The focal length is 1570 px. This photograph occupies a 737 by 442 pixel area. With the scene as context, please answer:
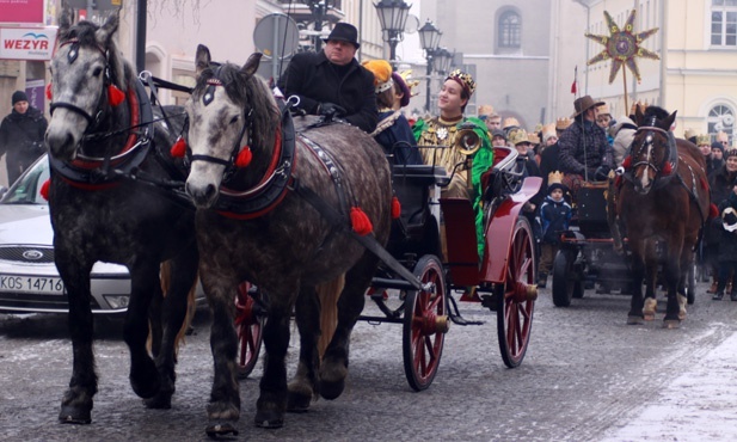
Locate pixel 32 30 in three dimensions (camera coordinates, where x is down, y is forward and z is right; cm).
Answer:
(-260, 2141, -457)

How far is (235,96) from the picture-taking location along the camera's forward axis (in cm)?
746

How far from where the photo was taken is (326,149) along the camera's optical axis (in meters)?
8.66

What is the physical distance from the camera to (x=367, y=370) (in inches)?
412

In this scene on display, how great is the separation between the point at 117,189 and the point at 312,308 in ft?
4.57

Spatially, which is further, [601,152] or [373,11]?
[373,11]

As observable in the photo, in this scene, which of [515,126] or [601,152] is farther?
[515,126]

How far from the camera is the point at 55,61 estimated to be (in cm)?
786

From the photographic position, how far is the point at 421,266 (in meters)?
9.59

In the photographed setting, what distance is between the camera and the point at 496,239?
35.0ft

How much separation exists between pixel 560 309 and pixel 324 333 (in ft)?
22.9

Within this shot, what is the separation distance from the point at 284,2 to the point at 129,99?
34.3 meters

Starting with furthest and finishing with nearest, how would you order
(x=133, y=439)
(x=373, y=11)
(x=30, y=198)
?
(x=373, y=11) > (x=30, y=198) > (x=133, y=439)

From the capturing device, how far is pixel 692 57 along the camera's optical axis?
5919 centimetres

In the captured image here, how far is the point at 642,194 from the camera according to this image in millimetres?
14344

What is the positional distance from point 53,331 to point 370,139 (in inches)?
162

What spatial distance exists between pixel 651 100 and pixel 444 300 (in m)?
53.0

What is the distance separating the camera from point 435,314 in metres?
9.80

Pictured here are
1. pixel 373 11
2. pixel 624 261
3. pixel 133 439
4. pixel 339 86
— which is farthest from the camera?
pixel 373 11

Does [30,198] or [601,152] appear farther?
[601,152]

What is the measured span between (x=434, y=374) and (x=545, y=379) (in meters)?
0.93

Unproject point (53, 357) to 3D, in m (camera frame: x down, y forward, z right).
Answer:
(0.93, 10.73, -2.15)

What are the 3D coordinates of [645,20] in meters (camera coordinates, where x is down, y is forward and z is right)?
(-8.22, 64.50, 11.38)
